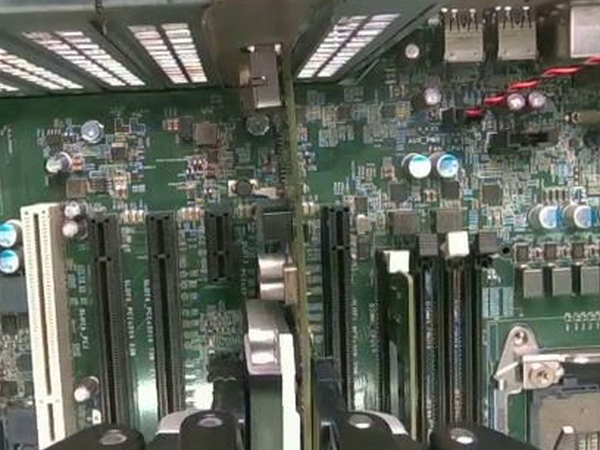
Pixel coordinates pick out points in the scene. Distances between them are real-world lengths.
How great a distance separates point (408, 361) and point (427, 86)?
0.312 ft

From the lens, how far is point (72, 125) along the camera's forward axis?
7.76 inches

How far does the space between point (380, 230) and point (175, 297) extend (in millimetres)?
77

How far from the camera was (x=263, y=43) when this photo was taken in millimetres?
123

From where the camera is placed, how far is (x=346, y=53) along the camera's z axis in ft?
0.50

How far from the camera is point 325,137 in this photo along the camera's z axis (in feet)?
0.68

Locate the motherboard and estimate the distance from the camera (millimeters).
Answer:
[178,150], 202 millimeters

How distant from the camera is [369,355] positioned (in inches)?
8.51

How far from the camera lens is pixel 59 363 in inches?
7.63

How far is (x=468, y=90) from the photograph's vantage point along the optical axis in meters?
0.21

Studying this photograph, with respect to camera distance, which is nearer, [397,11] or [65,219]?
[397,11]

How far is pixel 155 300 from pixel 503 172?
133 mm

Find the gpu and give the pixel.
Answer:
(280, 281)

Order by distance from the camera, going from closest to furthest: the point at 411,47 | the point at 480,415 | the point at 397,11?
1. the point at 397,11
2. the point at 411,47
3. the point at 480,415

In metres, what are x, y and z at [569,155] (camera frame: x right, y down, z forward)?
(0.097, -0.025, 0.216)

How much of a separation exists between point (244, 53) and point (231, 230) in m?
0.09

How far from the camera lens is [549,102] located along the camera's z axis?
21.2 cm

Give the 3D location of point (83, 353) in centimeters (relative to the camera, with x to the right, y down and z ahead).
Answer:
(-7.8, 4.6, 20.4)

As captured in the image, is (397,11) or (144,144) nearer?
(397,11)
